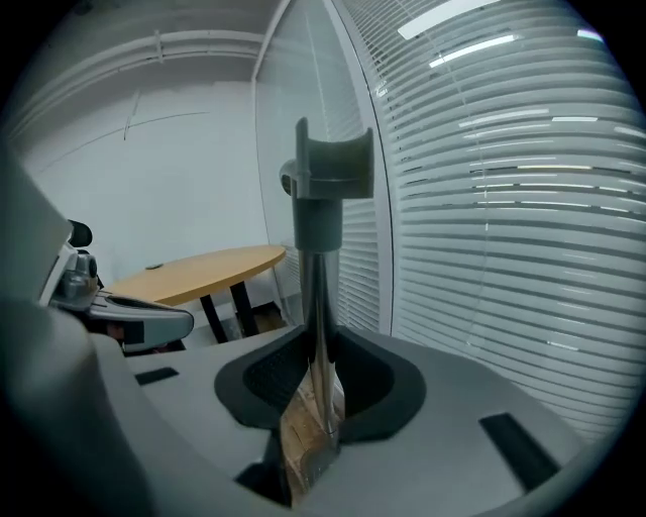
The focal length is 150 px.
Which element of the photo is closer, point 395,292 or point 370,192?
point 370,192

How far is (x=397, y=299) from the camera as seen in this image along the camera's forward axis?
279mm

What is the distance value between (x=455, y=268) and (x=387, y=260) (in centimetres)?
12.1

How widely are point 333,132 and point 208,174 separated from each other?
1004 mm

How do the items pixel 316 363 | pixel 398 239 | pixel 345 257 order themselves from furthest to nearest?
1. pixel 345 257
2. pixel 398 239
3. pixel 316 363

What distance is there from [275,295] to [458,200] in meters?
1.277

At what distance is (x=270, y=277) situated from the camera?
47.00 inches

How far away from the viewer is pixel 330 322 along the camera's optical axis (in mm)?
84

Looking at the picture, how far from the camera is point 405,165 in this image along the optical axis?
0.209 meters

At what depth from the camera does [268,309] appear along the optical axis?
4.153 feet

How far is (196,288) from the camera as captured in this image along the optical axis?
278mm

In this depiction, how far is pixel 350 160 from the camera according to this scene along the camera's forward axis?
59mm

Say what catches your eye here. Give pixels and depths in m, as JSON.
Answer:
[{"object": "grey grip", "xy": [329, 173], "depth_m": 0.060}, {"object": "metal pole", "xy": [320, 303], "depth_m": 0.080}]

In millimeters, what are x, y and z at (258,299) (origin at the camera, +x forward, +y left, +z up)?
(1186, 543, -363)

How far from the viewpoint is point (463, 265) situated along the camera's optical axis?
17.0 cm

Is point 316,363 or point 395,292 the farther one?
point 395,292

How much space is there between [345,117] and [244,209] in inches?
37.76

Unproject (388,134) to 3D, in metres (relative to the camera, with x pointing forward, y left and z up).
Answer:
(0.214, -0.112, 0.212)
